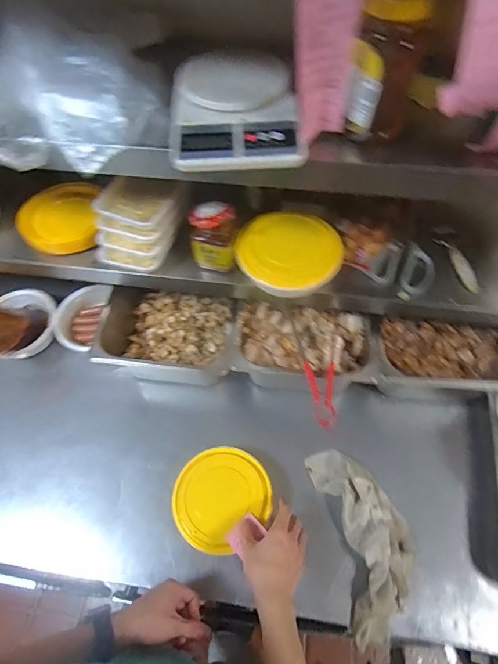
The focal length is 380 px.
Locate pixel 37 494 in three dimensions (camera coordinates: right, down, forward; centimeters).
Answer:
(-39.7, 30.6, 72.2)

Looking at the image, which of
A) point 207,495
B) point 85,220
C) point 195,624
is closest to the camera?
point 195,624

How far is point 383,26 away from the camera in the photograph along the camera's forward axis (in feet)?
1.259

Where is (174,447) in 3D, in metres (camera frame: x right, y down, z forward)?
(-0.151, 0.236, 0.786)

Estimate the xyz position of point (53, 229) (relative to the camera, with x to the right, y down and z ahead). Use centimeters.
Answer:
(-37.7, -19.8, 74.2)

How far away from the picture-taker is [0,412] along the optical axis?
2.749 ft

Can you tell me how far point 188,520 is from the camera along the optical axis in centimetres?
64.7

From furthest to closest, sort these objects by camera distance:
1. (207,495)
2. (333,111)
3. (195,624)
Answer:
1. (207,495)
2. (195,624)
3. (333,111)

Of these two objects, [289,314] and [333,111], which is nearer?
[333,111]

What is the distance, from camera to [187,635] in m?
0.526

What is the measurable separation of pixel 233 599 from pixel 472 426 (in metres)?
0.576

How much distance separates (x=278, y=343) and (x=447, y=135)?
0.441 m

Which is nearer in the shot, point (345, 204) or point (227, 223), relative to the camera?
point (227, 223)

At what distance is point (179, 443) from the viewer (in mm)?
790

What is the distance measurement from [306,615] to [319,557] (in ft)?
0.285

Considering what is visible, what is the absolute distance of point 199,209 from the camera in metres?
0.631

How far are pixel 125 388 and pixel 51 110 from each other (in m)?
0.544

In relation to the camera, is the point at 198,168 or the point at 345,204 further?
the point at 345,204

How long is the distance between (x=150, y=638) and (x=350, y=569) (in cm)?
33.5

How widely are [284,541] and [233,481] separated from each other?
0.135 meters

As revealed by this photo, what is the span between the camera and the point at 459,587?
63.7 centimetres

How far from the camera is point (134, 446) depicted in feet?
2.542

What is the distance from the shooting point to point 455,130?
490mm
